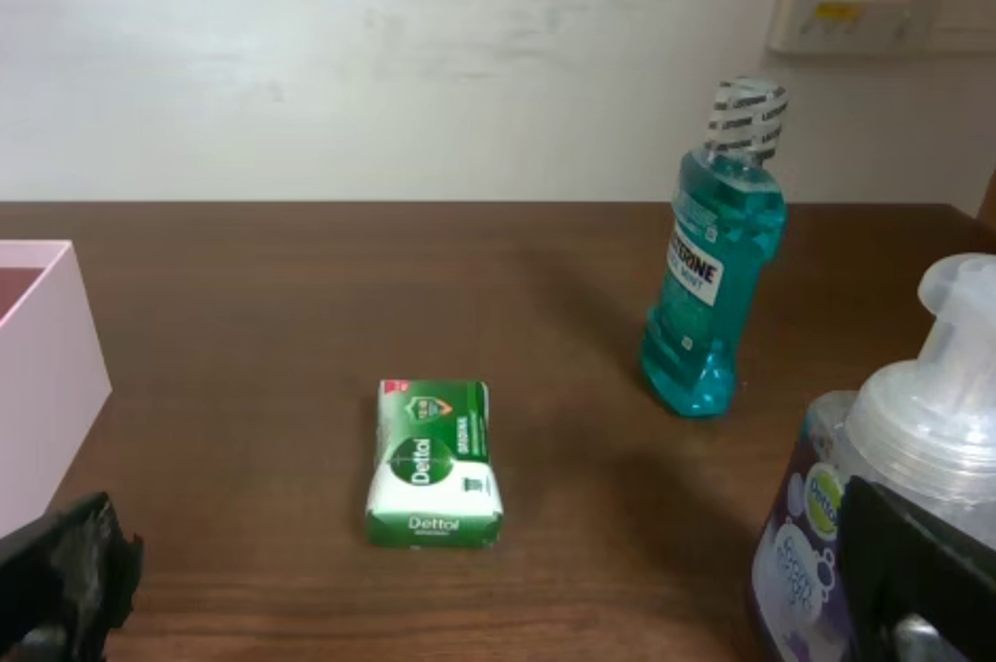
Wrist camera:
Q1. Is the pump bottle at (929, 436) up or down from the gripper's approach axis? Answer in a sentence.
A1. For pointing at the pump bottle at (929, 436), the required vertical shift in the tool frame is down.

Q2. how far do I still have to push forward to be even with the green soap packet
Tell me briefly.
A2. 14.7 centimetres from the fingertips.

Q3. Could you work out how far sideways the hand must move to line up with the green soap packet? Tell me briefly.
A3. About 0.9 centimetres left.

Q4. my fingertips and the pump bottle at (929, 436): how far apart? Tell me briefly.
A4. approx 16.6 centimetres

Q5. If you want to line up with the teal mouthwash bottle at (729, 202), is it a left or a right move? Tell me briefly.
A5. Should be right.

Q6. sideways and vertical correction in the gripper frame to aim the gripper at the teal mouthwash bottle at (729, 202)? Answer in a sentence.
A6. Aligning the claw with the teal mouthwash bottle at (729, 202) in the end effector's frame takes 13.0 centimetres right and 3.2 centimetres down.

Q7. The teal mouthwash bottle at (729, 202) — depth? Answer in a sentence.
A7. The camera is 32.8 centimetres from the teal mouthwash bottle at (729, 202).

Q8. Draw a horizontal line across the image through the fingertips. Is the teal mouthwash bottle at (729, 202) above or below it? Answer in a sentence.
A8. The teal mouthwash bottle at (729, 202) appears above the fingertips in the image.

